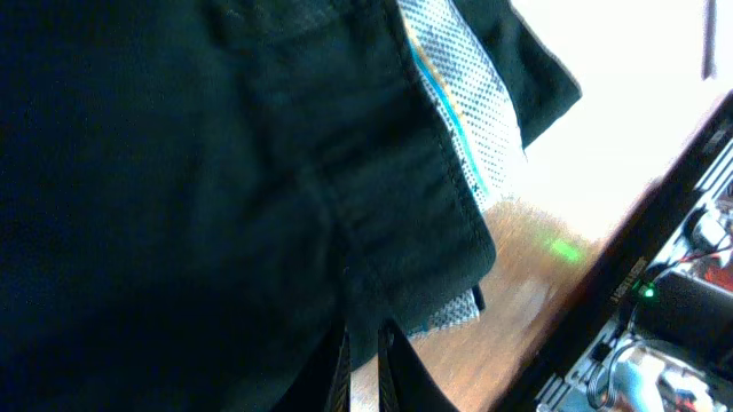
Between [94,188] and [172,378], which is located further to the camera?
[172,378]

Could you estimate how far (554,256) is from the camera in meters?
0.270

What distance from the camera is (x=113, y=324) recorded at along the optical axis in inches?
5.01

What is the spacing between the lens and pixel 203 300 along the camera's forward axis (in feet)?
0.452

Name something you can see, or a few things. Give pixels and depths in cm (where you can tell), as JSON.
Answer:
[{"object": "mesh waistband", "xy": [459, 103]}, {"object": "black cloth", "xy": [206, 172], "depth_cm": 12.8}]

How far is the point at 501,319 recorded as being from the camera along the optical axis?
26.4 centimetres

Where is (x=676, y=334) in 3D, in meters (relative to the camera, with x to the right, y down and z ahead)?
(0.238, 0.099, 0.283)

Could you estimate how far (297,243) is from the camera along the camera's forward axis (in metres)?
0.149

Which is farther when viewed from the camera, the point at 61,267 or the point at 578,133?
the point at 578,133

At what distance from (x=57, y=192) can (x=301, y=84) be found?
0.280 ft

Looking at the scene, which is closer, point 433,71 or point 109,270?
point 109,270

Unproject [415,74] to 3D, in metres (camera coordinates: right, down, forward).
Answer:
(0.019, -0.052, 0.146)

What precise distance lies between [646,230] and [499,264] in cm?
16.8

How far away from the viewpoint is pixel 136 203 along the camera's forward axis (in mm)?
122

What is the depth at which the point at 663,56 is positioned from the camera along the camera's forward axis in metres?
0.248

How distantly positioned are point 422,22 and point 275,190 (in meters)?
0.085

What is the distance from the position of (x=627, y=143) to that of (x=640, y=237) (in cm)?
9.6

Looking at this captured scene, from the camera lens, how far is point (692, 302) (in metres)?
0.280
